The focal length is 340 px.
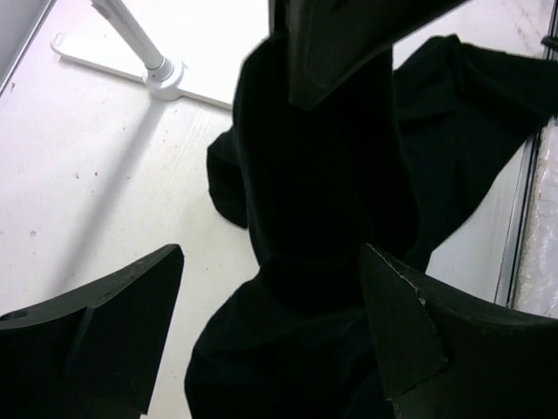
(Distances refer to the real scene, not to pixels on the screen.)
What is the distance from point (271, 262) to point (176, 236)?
0.935ft

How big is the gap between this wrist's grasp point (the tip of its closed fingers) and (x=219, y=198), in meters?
0.250

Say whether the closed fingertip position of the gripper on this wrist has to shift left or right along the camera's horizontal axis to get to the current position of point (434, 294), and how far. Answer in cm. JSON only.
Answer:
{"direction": "right", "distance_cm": 4.5}

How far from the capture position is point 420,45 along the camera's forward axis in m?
0.426

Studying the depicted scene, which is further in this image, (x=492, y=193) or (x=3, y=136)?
(x=3, y=136)

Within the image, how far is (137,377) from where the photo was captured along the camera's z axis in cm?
10.3

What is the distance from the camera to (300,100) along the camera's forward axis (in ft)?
0.380

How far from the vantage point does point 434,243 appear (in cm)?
35.8

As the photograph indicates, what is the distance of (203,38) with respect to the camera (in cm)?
47.3

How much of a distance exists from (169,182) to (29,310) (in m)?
0.356

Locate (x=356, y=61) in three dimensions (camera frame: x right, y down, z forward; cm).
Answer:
(2.3, -4.7, 10.5)

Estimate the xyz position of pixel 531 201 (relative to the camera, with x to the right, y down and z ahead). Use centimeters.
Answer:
(26.7, -1.4, 36.0)

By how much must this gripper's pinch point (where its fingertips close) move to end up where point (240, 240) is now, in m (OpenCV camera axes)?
(-0.041, 0.014, 0.242)

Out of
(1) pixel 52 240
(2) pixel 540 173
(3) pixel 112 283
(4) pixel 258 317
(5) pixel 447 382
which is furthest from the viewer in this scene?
(1) pixel 52 240

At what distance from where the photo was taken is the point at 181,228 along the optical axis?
1.328 ft

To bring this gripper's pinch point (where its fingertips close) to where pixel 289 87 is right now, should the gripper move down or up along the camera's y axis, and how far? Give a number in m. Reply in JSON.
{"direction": "up", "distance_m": 0.058}

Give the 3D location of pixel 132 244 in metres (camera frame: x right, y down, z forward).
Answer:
(-0.179, 0.037, 0.407)

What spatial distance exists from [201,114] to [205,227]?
0.150 m

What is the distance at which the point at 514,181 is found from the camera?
0.369 meters

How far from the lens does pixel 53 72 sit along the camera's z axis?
493 millimetres

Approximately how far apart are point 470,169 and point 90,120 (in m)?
0.482

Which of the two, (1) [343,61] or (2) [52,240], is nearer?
(1) [343,61]

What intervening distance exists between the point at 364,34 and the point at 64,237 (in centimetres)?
44.6

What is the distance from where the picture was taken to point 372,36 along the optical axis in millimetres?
97

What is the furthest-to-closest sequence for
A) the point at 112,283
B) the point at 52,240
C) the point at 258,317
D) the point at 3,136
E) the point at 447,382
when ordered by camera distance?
the point at 3,136
the point at 52,240
the point at 258,317
the point at 112,283
the point at 447,382

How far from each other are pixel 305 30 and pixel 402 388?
4.03 inches

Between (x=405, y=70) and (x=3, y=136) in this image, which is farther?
(x=3, y=136)
